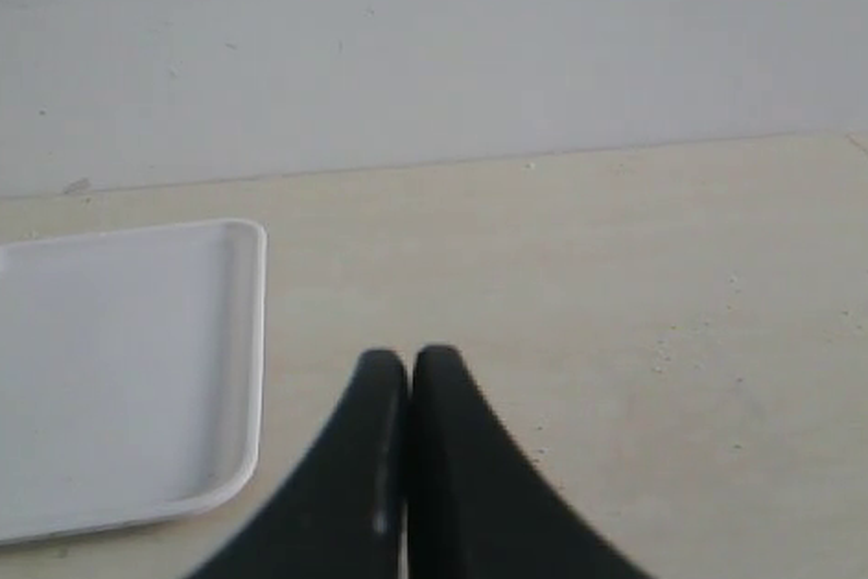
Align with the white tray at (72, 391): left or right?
left
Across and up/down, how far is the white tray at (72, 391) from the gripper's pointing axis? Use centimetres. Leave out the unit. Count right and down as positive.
(-17.1, 19.8)
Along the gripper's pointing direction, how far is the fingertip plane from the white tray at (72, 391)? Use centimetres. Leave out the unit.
30.0
